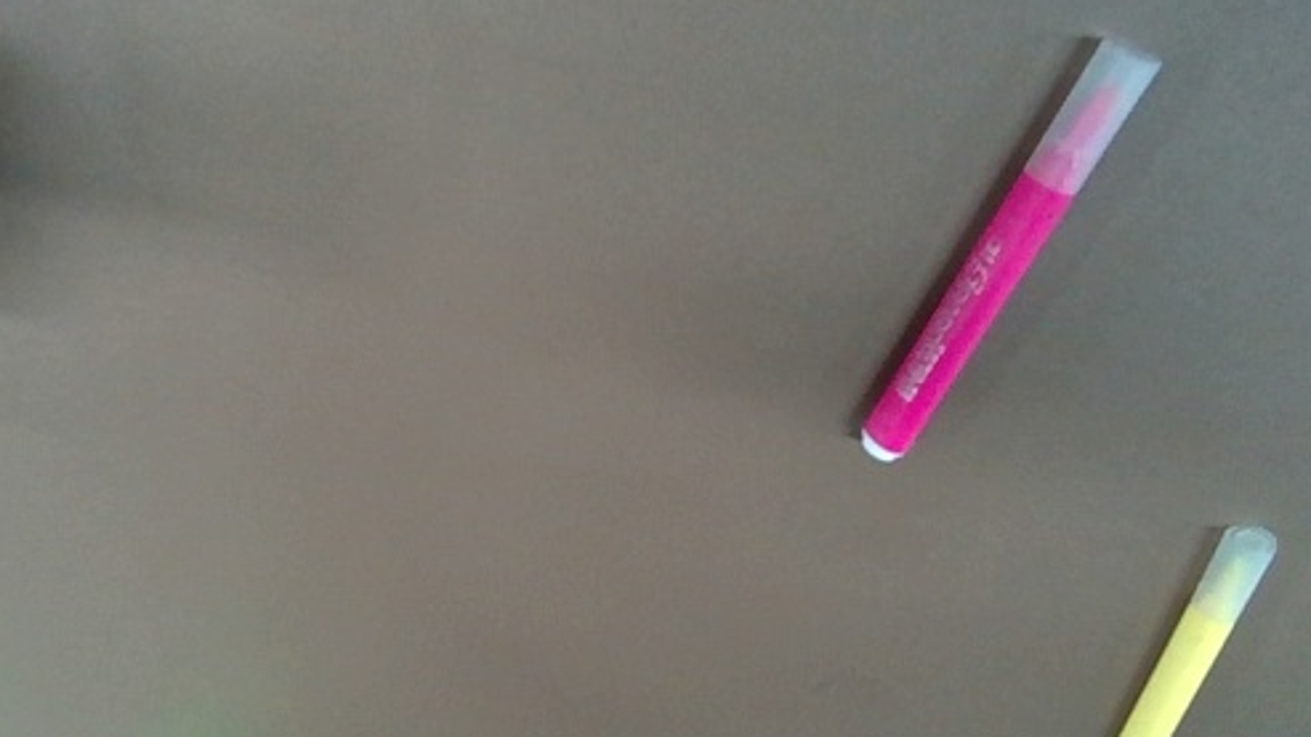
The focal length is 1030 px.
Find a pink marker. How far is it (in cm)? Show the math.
Position in the image: (1118, 75)
Endpoints: (872, 455), (1133, 50)
Size in the image = sqrt((1133 - 872)^2 + (455 - 50)^2) = 482 px
Real size: about 13.0 cm
Depth = focal length * real size / size in the image = 1030 * 13.0 / 482 = 27.8 cm
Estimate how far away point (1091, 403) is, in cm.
32.5
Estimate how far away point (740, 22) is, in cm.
26.0
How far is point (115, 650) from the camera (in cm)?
44.2
